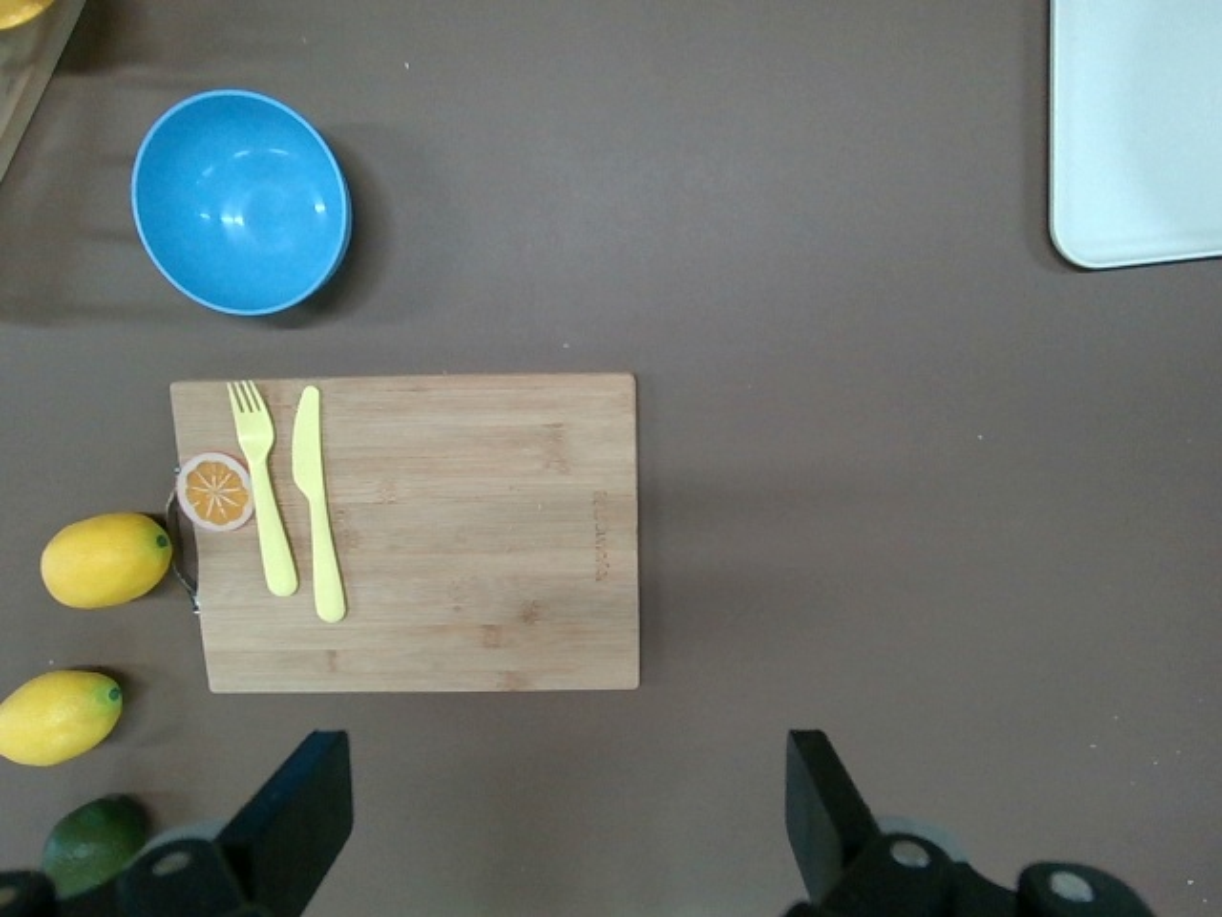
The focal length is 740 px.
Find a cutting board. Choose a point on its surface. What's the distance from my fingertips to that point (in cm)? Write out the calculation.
Where the fingertips would meet: pixel (570, 746), depth ≈ 16.4 cm
Cutting board: pixel (482, 497), depth ≈ 53.2 cm
Forward = object depth - fingertip depth = 53.2 - 16.4 = 36.8 cm
Right of the fingertips ≈ -8.7 cm
Down from the fingertips ≈ -4.0 cm
Distance = √(forward² + right² + down²) = √(36.8² + (-8.7)² + (-4.0)²) = 38.0 cm
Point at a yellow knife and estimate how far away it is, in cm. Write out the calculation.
Pixel: (308, 430)
Edges: (301, 395), (329, 621)
Apparent span = √((329 - 301)² + (621 - 395)²) = 228 px
True span ≈ 16.7 cm
Depth = focal length × true span / apparent span = 740 × 16.7 / 228 = 54.2 cm
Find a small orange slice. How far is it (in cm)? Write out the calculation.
Pixel: (214, 482)
Edges: (208, 452), (218, 530)
Apparent span = √((218 - 208)² + (530 - 452)²) = 79 px
True span ≈ 5.7 cm
Depth = focal length × true span / apparent span = 740 × 5.7 / 79 = 53.4 cm
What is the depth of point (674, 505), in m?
0.546
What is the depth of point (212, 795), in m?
0.591
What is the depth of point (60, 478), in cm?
54.3
